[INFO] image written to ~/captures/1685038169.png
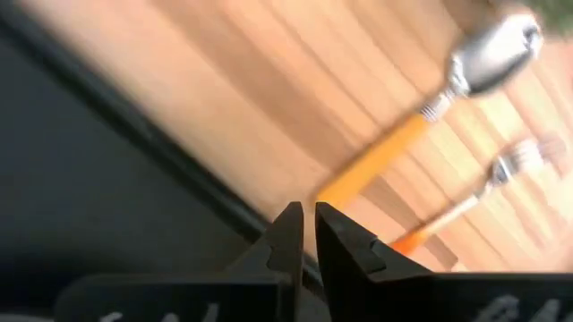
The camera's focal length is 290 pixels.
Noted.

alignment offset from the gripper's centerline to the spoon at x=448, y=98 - right 109 millimeters; up 25 millimeters
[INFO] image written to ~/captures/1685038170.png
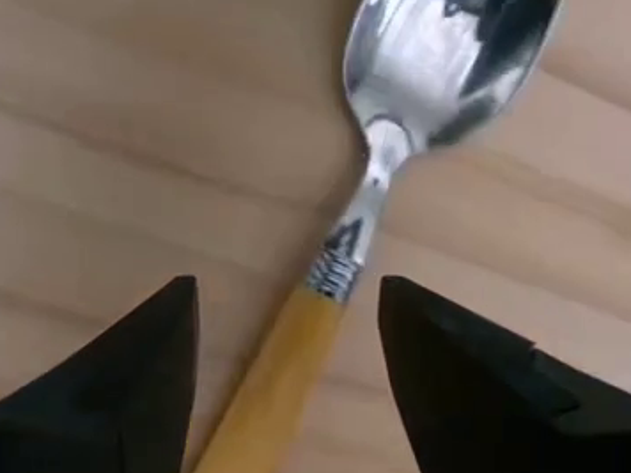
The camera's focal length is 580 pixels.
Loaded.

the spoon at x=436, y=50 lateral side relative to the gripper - right
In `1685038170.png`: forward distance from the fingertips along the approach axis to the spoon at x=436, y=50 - 35 millimeters
